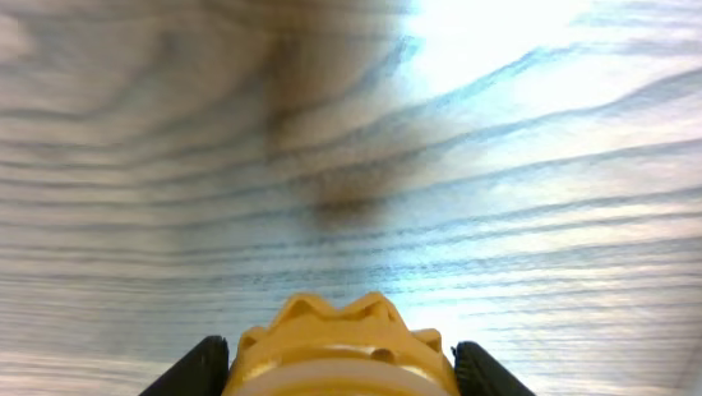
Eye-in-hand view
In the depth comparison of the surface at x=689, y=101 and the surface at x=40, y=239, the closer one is the surface at x=689, y=101.
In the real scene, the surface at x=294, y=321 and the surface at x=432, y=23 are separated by 8 cm, point to point.
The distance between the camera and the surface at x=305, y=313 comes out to 8 cm.
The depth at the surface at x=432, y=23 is 11 cm.
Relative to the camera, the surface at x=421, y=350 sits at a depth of 8 cm.
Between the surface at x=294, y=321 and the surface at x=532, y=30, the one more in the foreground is the surface at x=294, y=321.
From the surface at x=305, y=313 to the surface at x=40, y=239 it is 11 cm.
